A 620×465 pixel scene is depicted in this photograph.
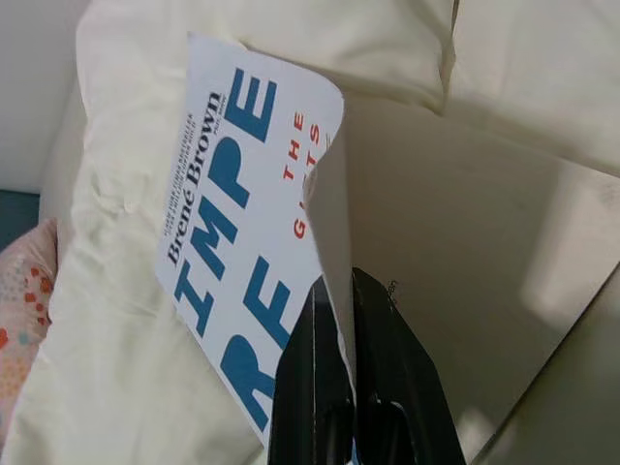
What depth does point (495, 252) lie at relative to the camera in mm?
102

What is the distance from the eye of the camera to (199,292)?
0.611 feet

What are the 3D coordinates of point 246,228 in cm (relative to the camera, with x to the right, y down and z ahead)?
(-2.6, 0.0, 15.8)

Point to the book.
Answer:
(232,194)

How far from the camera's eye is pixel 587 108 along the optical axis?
10.3 centimetres

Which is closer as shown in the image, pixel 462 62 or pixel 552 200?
pixel 552 200

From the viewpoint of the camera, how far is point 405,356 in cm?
7.1

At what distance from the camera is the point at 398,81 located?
0.471 ft

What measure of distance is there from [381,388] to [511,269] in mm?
54

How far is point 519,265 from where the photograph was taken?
0.321ft

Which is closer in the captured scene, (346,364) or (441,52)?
(346,364)

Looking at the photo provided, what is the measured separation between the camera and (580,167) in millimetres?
96

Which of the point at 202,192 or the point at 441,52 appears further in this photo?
the point at 202,192

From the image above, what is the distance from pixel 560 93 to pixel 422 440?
0.332ft

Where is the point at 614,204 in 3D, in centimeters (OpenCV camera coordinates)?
(6.9, -0.5, 8.8)

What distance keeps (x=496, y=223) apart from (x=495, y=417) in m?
0.048

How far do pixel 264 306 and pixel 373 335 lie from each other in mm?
77

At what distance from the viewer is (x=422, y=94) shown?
14.0 cm
